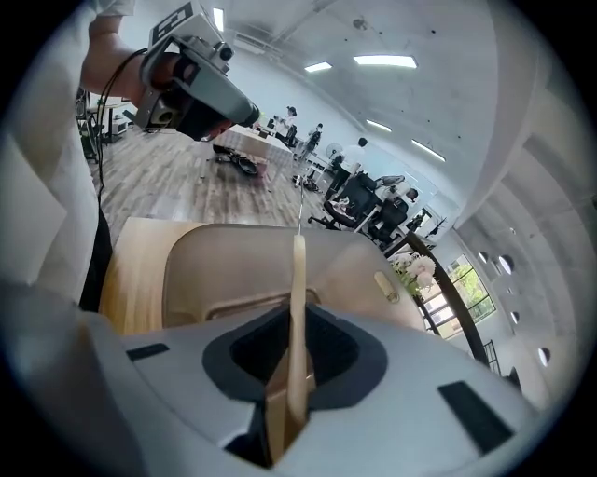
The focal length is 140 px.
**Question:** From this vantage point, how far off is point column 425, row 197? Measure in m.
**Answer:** about 3.375 m

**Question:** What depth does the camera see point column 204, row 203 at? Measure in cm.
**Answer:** about 143.7 cm

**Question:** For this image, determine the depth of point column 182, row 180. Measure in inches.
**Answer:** about 57.9 in

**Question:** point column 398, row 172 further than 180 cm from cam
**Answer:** yes

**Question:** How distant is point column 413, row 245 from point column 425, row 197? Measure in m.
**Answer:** about 4.305 m

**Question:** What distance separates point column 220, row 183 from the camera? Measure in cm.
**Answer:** about 180.5 cm

